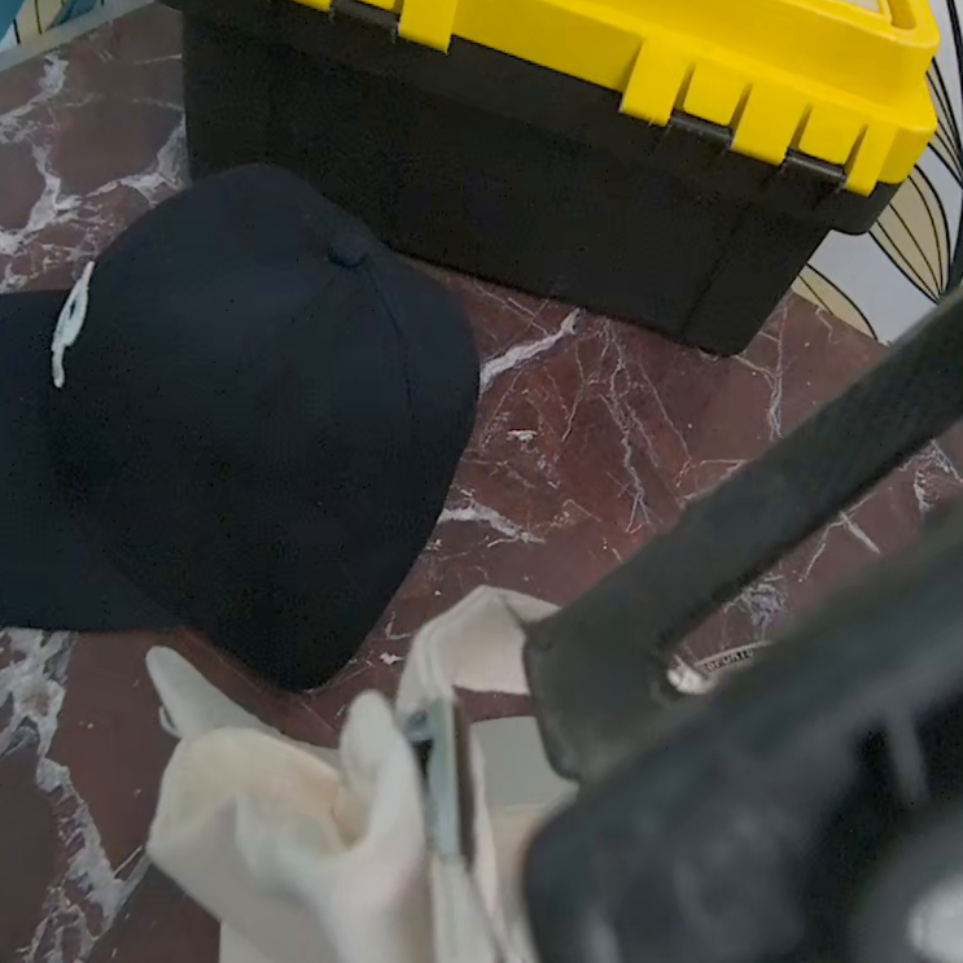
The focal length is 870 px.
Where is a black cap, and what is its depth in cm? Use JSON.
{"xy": [217, 487], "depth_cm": 29.0}
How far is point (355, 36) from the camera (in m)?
0.381
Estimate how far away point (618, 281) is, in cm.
47.8
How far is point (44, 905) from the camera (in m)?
0.280
